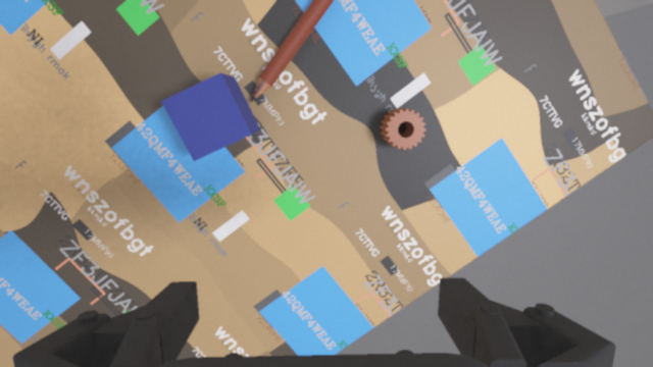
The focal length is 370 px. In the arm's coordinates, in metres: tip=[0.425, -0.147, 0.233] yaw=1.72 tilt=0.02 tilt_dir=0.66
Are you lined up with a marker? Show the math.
Marker: at (291, 45)
Where the gripper would land: (315, 183)
Error right in the picture ≈ -0.017 m
Error up in the picture ≈ 0.108 m
Picture right, in the arm's axes = (cos(yaw), sin(yaw)) = (cos(1.72), sin(1.72)) = (-0.149, 0.989)
Picture up, in the arm's axes = (-sin(yaw), cos(yaw)) = (-0.989, -0.149)
Move = error right × picture right + error up × picture up = -0.017 × (-0.149, 0.989) + 0.108 × (-0.989, -0.149) = (-0.104, -0.033) m
New position = tip + move = (0.425, -0.147) + (-0.104, -0.033) = (0.321, -0.180) m
Distance to move = √((-0.104)² + (-0.033)²) = 0.109 m
Lined up (within 0.02 m)? 0.109 ≥ 0.02, so no
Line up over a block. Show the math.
Block: at (211, 115)
Where the gripper would land: (315, 183)
Error right in the picture ≈ -0.070 m
Error up in the picture ≈ 0.058 m
Picture right, in the arm's axes = (cos(yaw), sin(yaw)) = (cos(1.72), sin(1.72)) = (-0.149, 0.989)
Picture up, in the arm's axes = (-sin(yaw), cos(yaw)) = (-0.989, -0.149)
Move = error right × picture right + error up × picture up = -0.070 × (-0.149, 0.989) + 0.058 × (-0.989, -0.149) = (-0.047, -0.078) m
New position = tip + move = (0.425, -0.147) + (-0.047, -0.078) = (0.378, -0.225) m
Distance to move = √((-0.047)² + (-0.078)²) = 0.091 m
Lined up before moving (within 0.02 m)? 0.091 ≥ 0.02, so no
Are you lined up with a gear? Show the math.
Gear: at (410, 130)
Where the gripper would land: (315, 183)
Error right in the picture ≈ 0.074 m
Error up in the picture ≈ 0.044 m
Picture right, in the arm's axes = (cos(yaw), sin(yaw)) = (cos(1.72), sin(1.72)) = (-0.149, 0.989)
Picture up, in the arm's axes = (-sin(yaw), cos(yaw)) = (-0.989, -0.149)
Move = error right × picture right + error up × picture up = 0.074 × (-0.149, 0.989) + 0.044 × (-0.989, -0.149) = (-0.055, 0.067) m
New position = tip + move = (0.425, -0.147) + (-0.055, 0.067) = (0.370, -0.080) m
Distance to move = √((-0.055)² + 0.067²) = 0.087 m
Lined up (within 0.02 m)? 0.087 ≥ 0.02, so no
